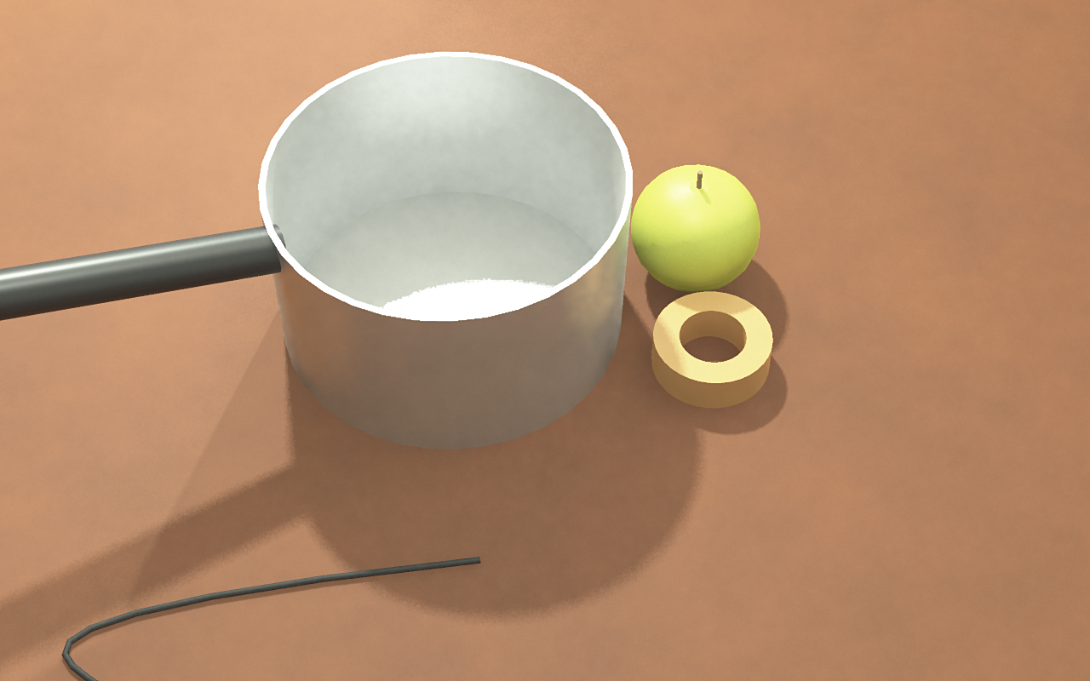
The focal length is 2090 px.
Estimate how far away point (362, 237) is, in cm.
105.2
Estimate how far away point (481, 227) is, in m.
1.056
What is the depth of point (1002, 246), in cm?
105.4
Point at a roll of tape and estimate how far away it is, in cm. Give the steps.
Location: (708, 376)
Edges: (652, 345), (771, 353)
Apparent size = √((771 - 652)² + (353 - 345)²) = 119 px
Actual size ≈ 5.6 cm
Depth = focal length · actual size / apparent size = 2090 · 5.6 / 119 = 98.4 cm
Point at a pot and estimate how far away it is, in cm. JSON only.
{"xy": [416, 235], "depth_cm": 105.3}
